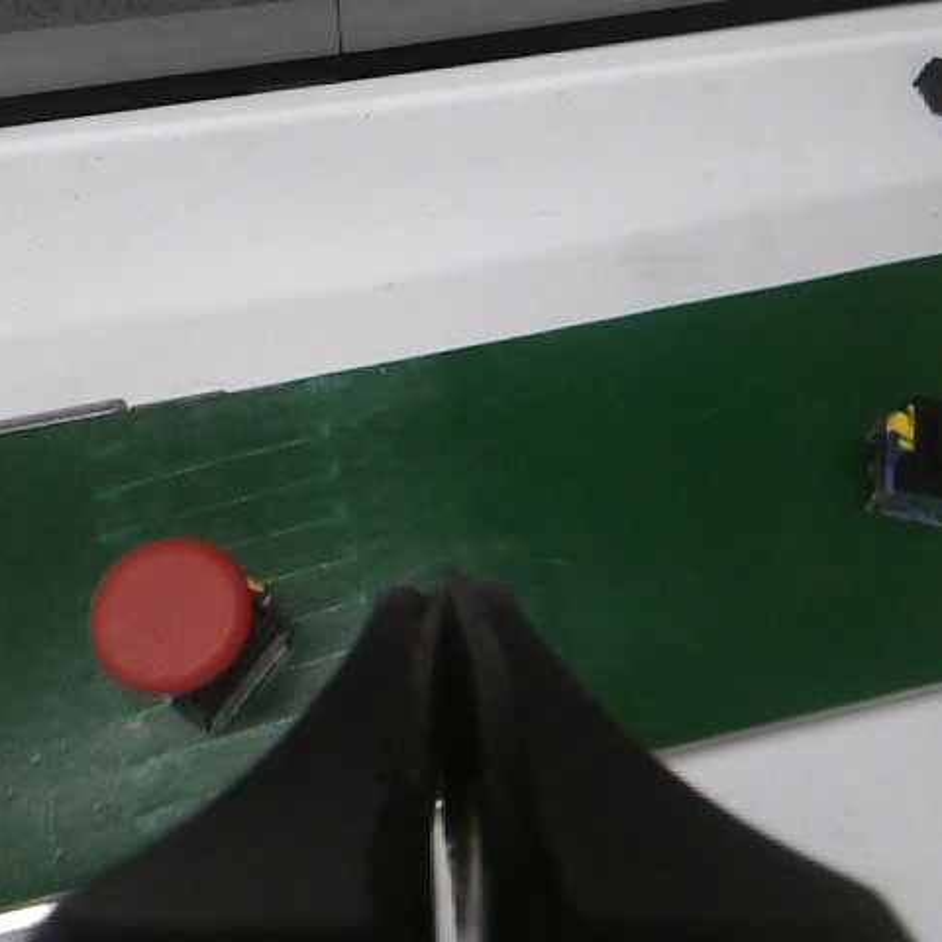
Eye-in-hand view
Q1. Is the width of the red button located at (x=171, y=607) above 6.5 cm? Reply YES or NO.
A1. NO

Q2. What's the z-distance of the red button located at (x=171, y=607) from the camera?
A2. About 246 mm.

